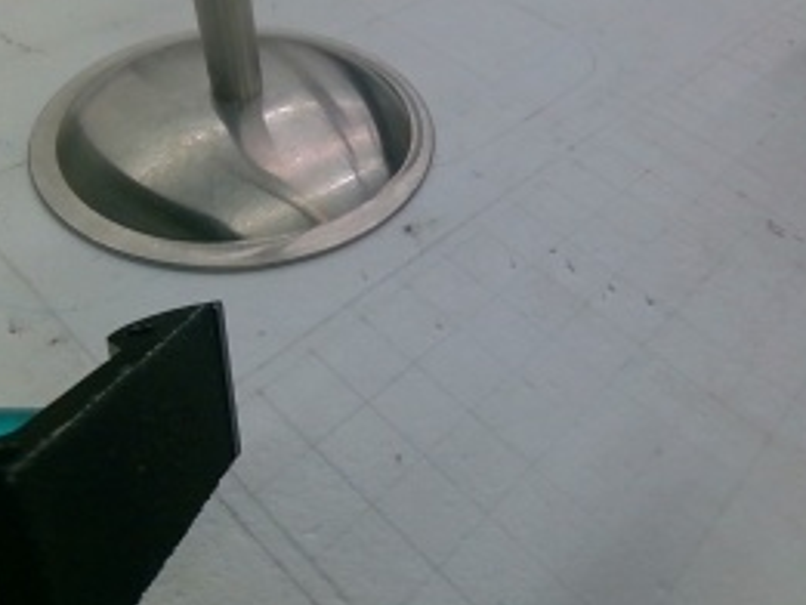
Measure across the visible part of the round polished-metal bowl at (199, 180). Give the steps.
Actual span ≈ 14.4 cm
Opposite edges: (32, 149), (430, 149)
Span in the image = 430 − 32 = 398 px
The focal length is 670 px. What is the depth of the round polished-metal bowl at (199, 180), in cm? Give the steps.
Depth = focal length × actual span / span in the image = 670 × 14.4 / 398 = 24.2 cm
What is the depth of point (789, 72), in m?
0.356
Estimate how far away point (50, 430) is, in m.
0.060
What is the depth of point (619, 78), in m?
0.329
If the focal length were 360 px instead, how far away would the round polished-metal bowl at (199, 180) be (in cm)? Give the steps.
Depth = focal length × actual span / span in the image = 360 × 14.4 / 398 = 13.0 cm
